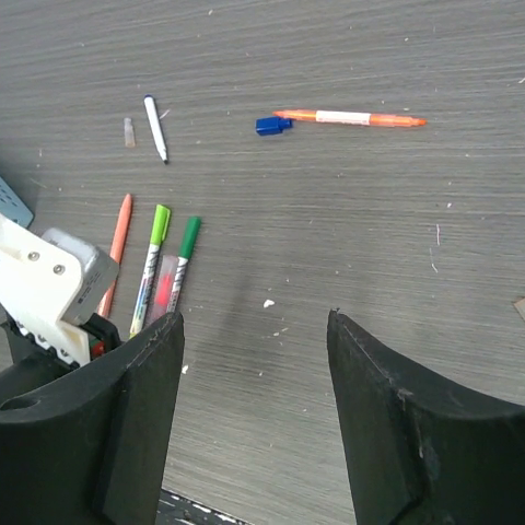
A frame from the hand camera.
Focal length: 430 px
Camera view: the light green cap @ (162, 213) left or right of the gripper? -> Left
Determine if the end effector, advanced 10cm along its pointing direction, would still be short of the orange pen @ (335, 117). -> Yes
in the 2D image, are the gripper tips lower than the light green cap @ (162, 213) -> Yes
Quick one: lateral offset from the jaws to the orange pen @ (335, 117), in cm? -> Right by 7.0cm
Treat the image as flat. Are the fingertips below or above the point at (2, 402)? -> Above
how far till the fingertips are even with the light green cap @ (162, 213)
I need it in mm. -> Around 240mm
